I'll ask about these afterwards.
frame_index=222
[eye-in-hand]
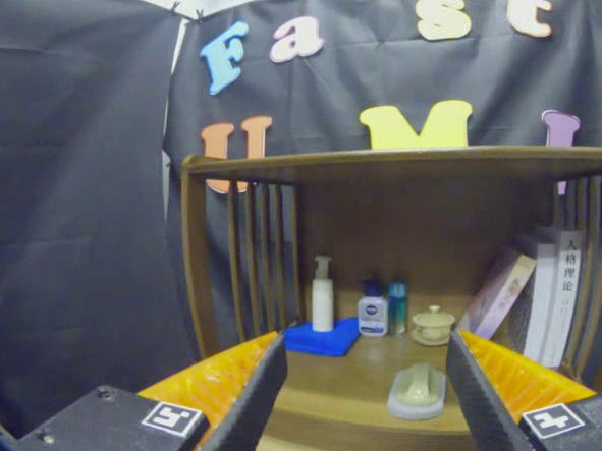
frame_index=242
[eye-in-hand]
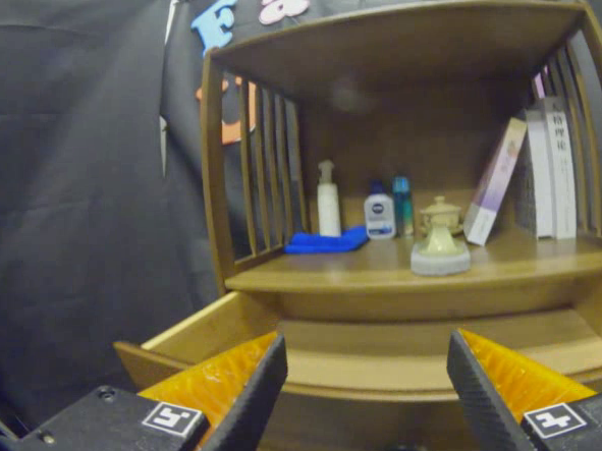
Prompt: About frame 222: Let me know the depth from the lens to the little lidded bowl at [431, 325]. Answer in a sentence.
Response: The camera is separated from the little lidded bowl at [431, 325] by 55.0 cm.

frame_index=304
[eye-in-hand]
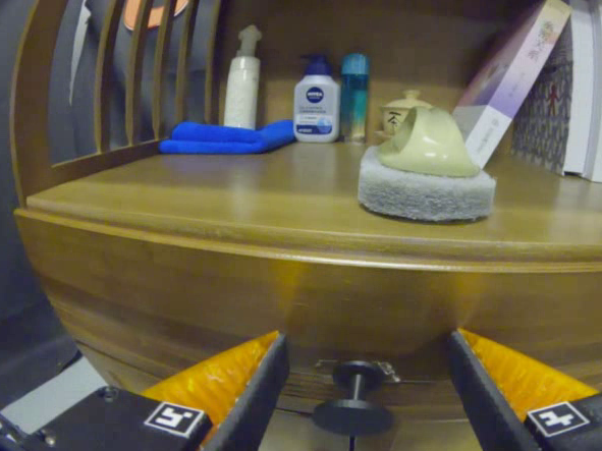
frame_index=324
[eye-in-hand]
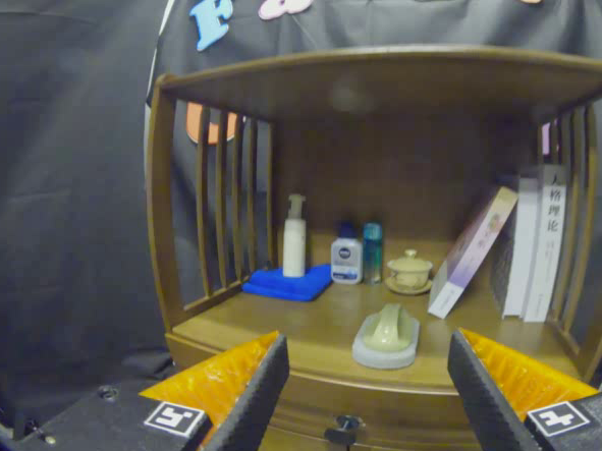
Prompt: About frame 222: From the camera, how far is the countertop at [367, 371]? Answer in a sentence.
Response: The countertop at [367, 371] appears at a camera distance of 50.0 cm.

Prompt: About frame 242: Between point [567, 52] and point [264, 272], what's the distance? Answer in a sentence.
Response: distance from point [567, 52] to point [264, 272] is roughly 61.8 cm

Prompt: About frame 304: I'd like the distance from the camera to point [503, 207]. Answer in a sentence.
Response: The depth of point [503, 207] is 15.9 cm.

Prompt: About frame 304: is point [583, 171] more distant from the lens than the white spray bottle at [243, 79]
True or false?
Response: false

